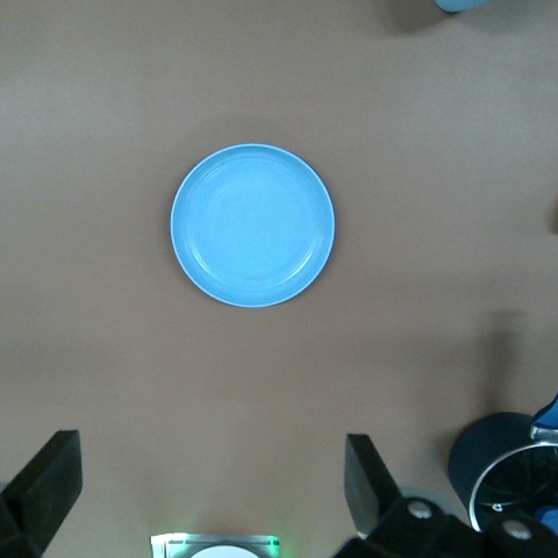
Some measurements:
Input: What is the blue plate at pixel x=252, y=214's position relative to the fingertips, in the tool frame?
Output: Right by 22 millimetres / up by 95 millimetres / forward by 404 millimetres.
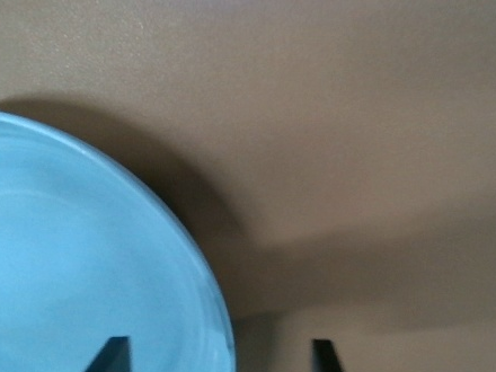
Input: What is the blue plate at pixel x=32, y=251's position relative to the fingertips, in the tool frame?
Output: Left by 86 millimetres / up by 34 millimetres / forward by 32 millimetres.
